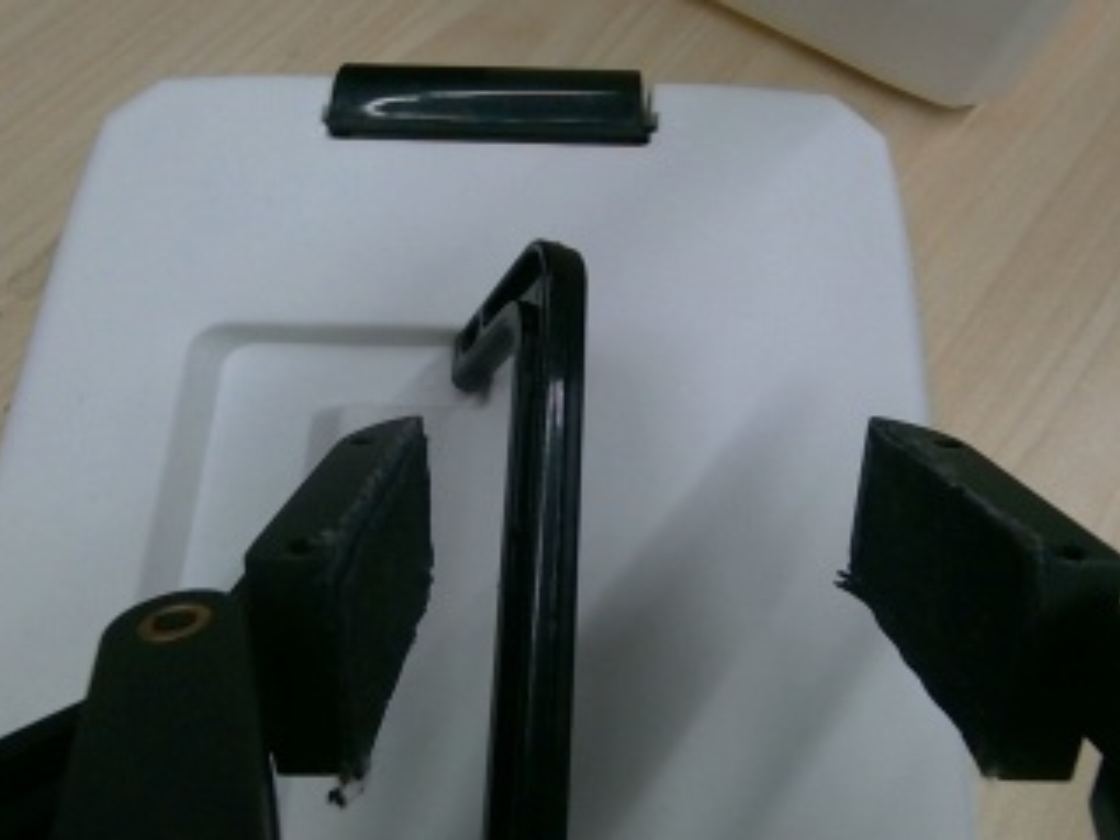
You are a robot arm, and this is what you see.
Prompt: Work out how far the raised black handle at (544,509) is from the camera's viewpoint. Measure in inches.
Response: 3.7 inches

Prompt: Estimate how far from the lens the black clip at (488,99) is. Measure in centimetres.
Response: 16.1 centimetres

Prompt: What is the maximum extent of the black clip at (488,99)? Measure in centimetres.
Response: 6.8 centimetres

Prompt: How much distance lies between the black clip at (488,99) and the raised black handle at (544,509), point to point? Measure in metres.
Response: 0.105 metres

